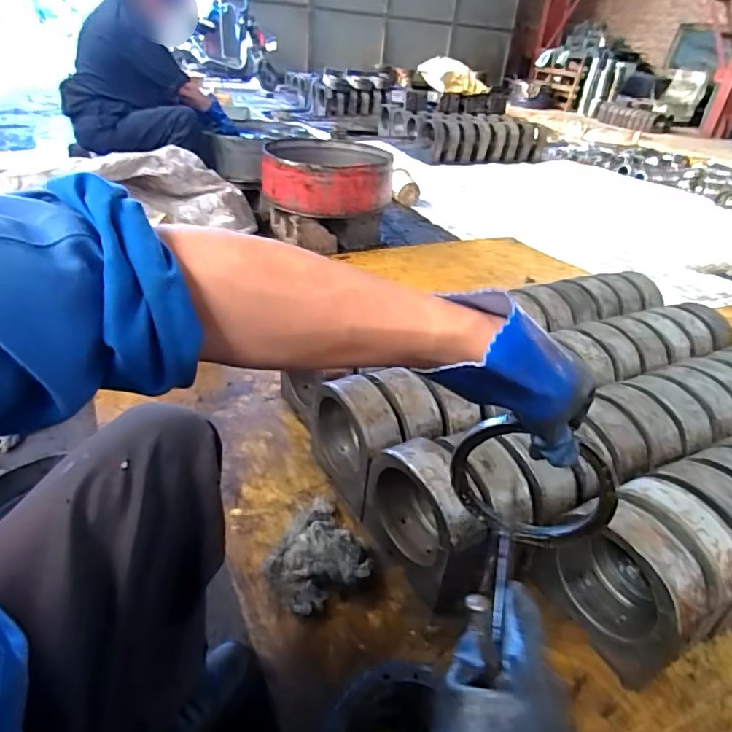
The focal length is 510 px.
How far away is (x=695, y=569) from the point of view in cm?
74.8

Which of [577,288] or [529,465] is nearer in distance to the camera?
[529,465]

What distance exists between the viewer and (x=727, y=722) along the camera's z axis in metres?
0.794

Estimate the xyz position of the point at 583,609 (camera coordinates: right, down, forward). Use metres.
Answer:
(0.374, 0.418, 0.873)

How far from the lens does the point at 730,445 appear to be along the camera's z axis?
102.1cm

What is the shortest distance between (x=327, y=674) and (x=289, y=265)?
28.56 inches

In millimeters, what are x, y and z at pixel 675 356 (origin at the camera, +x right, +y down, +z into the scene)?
(830, -26, 1360)

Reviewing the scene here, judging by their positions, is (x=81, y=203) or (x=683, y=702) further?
(x=683, y=702)

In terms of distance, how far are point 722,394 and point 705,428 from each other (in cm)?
11.9

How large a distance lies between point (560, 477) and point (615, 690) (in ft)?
1.111

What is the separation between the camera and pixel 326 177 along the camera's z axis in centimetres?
210.1

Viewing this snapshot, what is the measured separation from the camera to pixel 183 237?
12.30 inches

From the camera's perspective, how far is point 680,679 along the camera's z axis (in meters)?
0.841

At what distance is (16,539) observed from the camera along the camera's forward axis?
47.0 centimetres

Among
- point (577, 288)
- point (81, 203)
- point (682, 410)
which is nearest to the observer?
point (81, 203)

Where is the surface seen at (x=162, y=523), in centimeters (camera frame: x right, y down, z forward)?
(-21.2, 16.5, 52.9)

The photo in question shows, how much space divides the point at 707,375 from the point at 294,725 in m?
1.134

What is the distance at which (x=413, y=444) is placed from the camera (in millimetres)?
910

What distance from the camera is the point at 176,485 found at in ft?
1.730

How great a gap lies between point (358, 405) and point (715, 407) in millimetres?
804

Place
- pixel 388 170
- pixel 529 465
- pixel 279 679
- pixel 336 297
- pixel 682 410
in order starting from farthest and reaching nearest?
pixel 388 170 → pixel 682 410 → pixel 529 465 → pixel 279 679 → pixel 336 297

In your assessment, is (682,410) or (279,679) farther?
(682,410)

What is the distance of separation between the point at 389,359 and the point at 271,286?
0.341 feet
